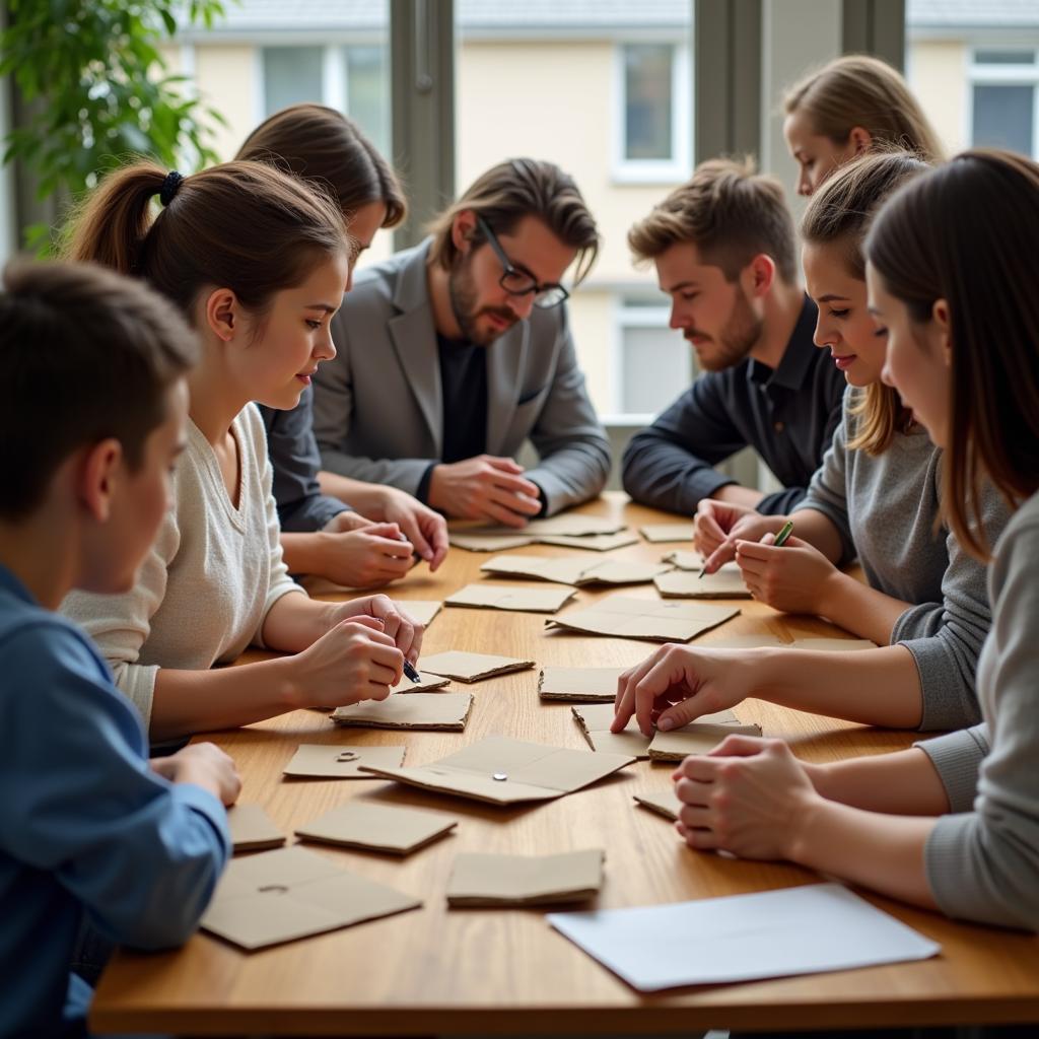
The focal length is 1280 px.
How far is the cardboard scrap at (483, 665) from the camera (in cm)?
158.2
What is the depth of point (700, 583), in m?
2.020
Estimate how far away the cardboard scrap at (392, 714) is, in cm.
140.0
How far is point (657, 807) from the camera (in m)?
1.145
